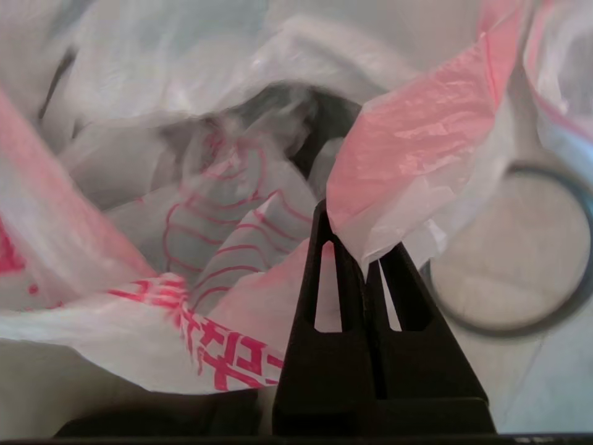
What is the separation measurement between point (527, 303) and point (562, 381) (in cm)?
15.3

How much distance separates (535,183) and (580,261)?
13.7 centimetres

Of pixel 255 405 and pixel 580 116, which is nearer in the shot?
pixel 580 116

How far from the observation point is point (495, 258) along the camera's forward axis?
1.782ft

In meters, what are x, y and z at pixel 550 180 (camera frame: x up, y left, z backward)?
(0.056, -0.339, -0.505)

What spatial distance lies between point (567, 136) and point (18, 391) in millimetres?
863

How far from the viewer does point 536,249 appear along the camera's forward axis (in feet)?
1.752

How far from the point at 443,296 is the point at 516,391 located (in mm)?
207

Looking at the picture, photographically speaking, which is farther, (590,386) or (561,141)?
(590,386)

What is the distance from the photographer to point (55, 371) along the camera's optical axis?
2.124ft

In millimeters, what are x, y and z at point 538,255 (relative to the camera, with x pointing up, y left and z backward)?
(-47, -342, -537)

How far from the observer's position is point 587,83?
0.405 meters

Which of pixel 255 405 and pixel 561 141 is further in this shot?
pixel 255 405

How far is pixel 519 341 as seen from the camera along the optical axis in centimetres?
57.3

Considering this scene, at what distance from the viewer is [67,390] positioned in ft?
2.148

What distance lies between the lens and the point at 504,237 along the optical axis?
0.534 m

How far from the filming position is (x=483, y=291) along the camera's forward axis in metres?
0.559

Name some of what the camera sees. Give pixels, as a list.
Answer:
- dark-grey rim ring [540, 248]
